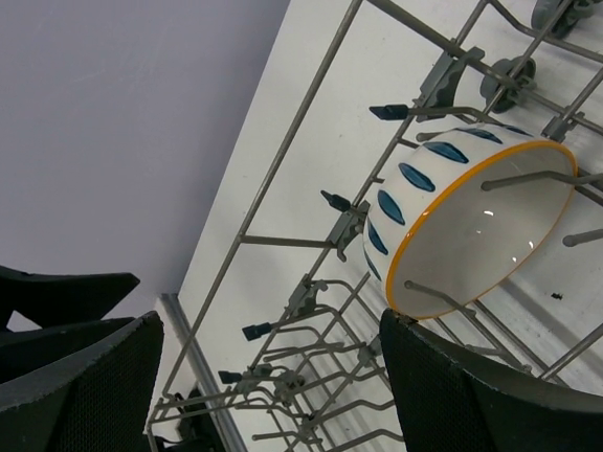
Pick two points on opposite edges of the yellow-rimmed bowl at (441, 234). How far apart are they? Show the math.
True span ≈ 9.1 cm
Edge pixels: (382, 282), (545, 139)
Span in the image = sqrt((545 - 382)^2 + (282 - 139)^2) = 217 px
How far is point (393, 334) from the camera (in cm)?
12.7
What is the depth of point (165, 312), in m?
0.721
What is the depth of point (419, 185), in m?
0.175
